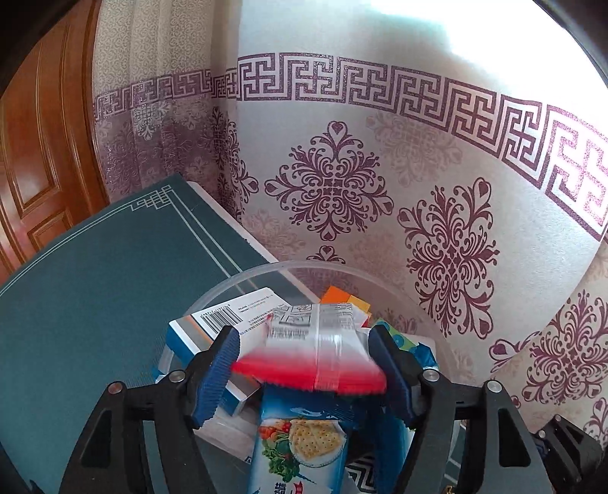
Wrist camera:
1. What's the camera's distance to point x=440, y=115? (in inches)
~5.4 in
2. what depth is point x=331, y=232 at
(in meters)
~0.292 m
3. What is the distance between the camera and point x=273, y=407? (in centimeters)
~9.8 cm
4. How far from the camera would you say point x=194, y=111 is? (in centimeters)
~31.3 cm
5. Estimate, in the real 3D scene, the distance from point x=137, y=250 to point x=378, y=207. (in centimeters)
~30.1 cm
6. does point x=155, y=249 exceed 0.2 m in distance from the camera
yes
